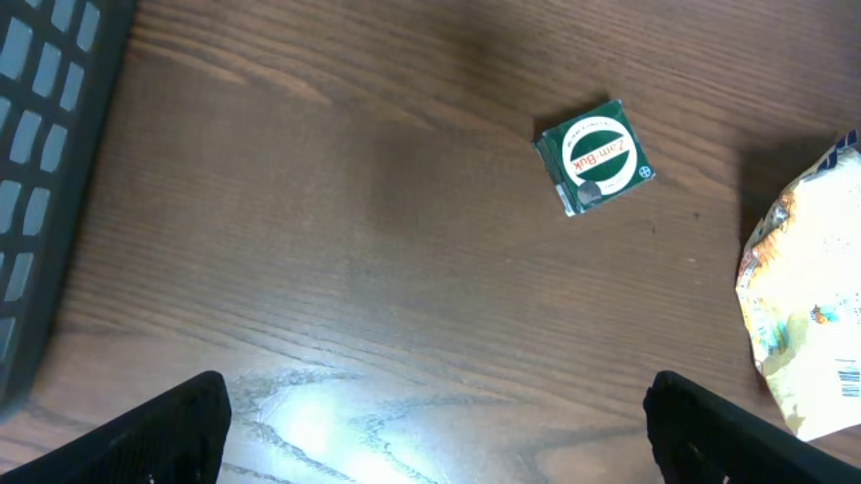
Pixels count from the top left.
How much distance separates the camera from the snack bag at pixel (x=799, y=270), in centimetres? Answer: That's 31.1 cm.
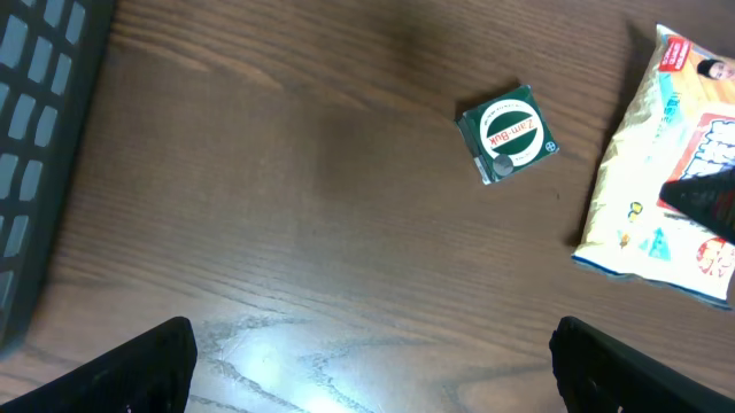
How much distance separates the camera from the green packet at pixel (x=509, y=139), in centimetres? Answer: That's 30.6 cm.
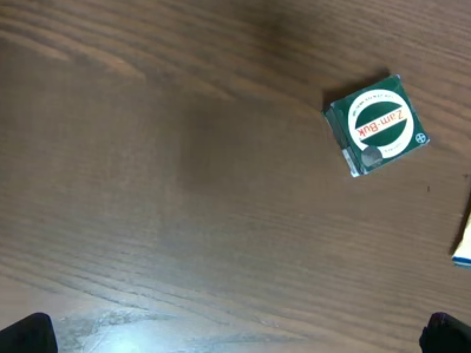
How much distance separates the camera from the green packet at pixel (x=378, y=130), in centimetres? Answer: That's 30.5 cm.
